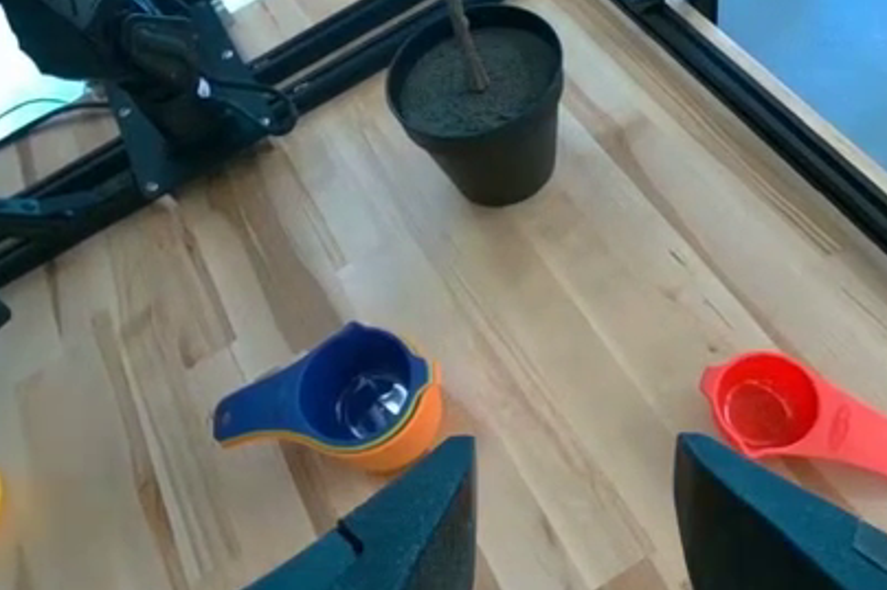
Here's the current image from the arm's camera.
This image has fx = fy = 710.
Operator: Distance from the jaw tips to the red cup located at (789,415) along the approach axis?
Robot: approx. 0.278m
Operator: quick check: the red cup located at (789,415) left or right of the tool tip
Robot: right
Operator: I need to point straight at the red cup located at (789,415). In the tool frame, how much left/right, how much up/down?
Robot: 0.148m to the right; 0.130m down
